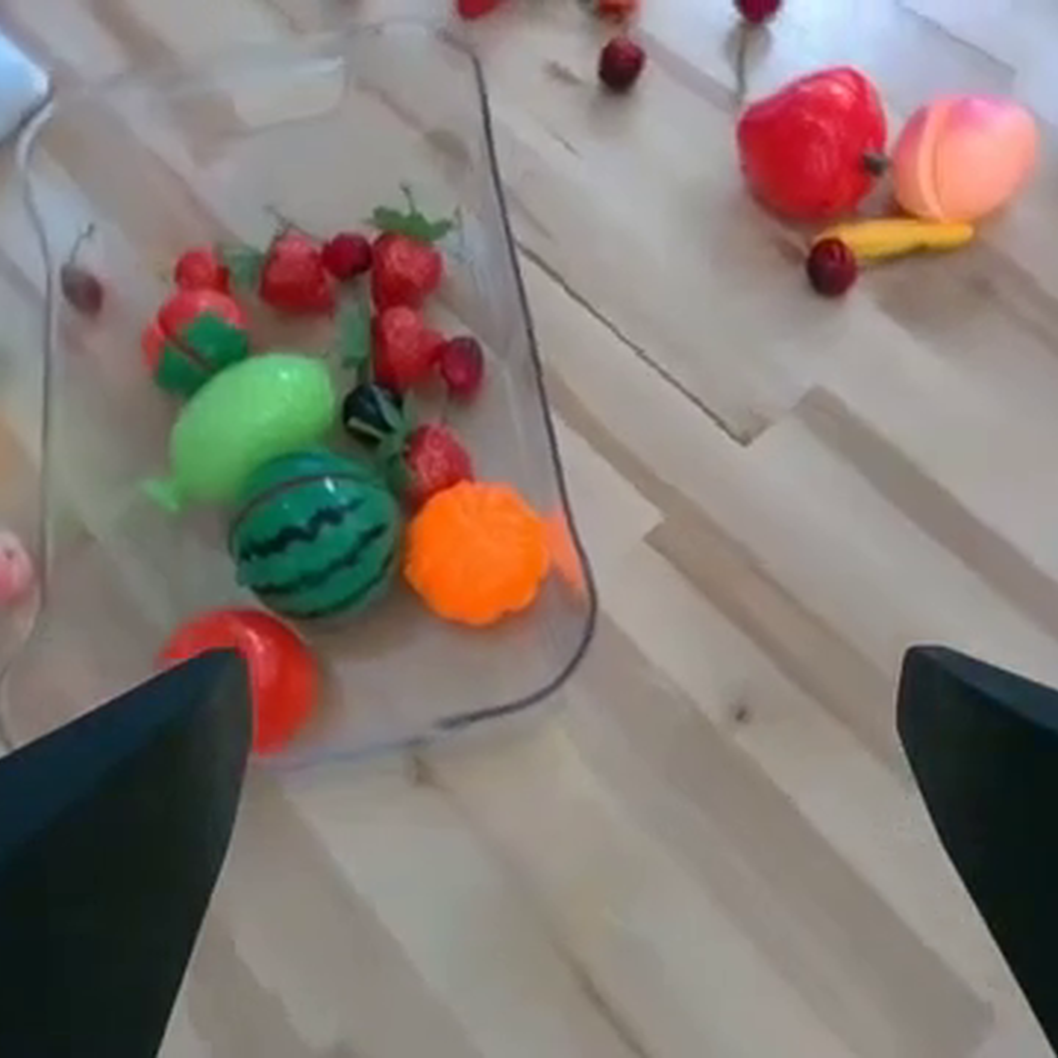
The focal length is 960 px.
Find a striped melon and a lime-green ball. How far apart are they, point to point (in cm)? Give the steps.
Striped melon: at (318, 524), depth ≈ 32.3 cm
Lime-green ball: at (260, 412), depth ≈ 35.8 cm
Offset across the image ≈ 5.1 cm
Depth offset = 35.8 - 32.3 = 3.5 cm
Straight-line distance = sqrt(offset across the image^2 + depth offset^2) = sqrt(5.1^2 + 3.5^2) = 6.2 cm
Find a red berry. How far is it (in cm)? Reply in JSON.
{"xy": [618, 72], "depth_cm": 44.8}
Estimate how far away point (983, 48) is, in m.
0.453
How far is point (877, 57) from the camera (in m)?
0.456
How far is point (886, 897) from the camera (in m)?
0.325
